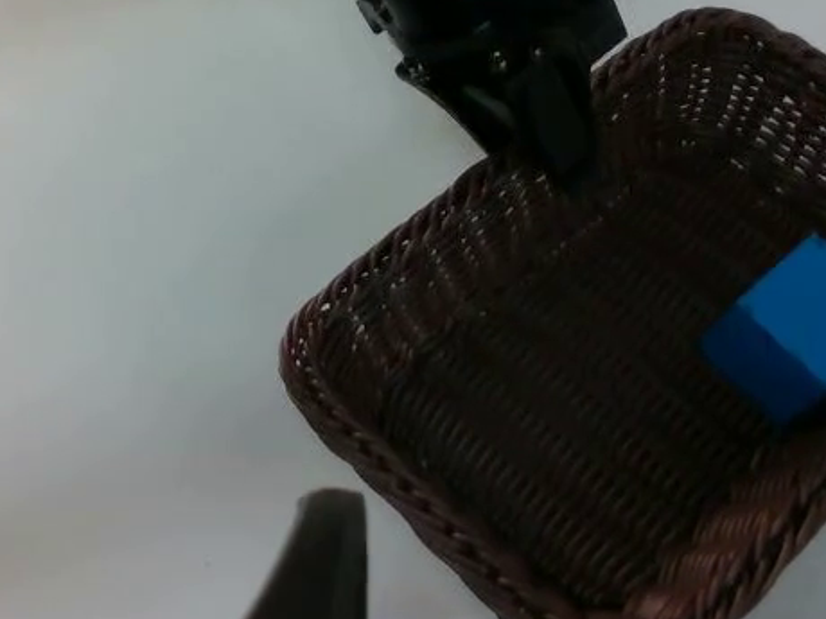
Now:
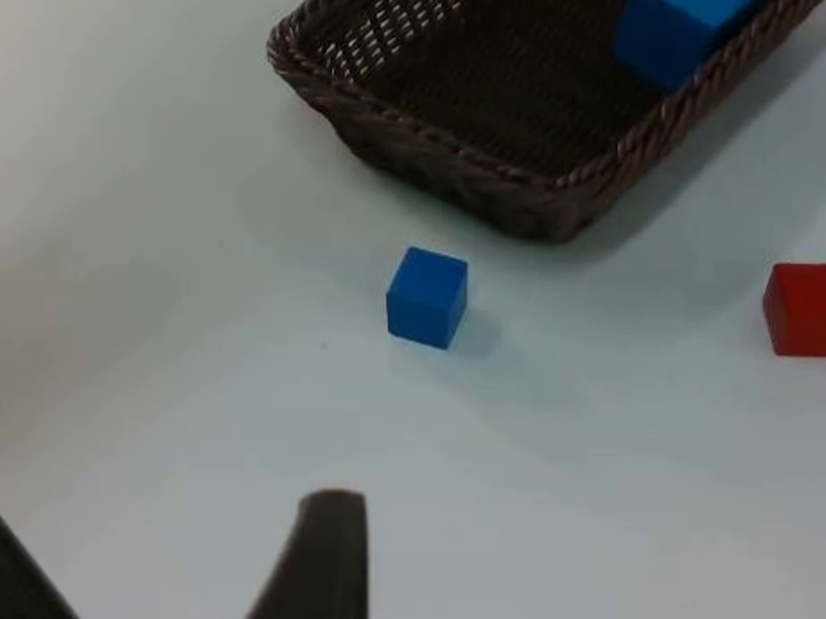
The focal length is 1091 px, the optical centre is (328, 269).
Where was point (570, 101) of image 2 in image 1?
[638, 404]
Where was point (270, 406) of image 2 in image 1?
out of view
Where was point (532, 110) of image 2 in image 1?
[592, 412]
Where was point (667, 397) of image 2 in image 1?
out of view
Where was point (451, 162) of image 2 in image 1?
[490, 591]
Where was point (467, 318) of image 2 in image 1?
out of view
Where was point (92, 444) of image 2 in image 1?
out of view
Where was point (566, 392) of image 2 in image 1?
out of view
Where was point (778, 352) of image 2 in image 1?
out of view
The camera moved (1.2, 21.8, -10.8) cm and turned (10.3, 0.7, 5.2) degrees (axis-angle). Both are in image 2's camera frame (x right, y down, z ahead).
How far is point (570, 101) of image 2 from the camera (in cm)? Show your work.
In image 1: (638, 404)
Lens distortion: small
Without the rotation = (638, 404) rotated by (-10.3, -0.7, -5.2) degrees = (655, 579)
Disparity in y = 579 - 101 = 478 px
Pixels from centre = 579 - 269 = 310 px
Depth = (focal length * move down - pixels from centre * move ahead) / disparity = (1091 * 21.8 - 310 * (-10.8)) / 478 = (23783.8 - (-3348)) / 478 = 27131.8 / 478 = 56.8 cm
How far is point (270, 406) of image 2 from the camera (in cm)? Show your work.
In image 1: out of view, so can't triangulate
Estimated depth ~ 46.3 cm
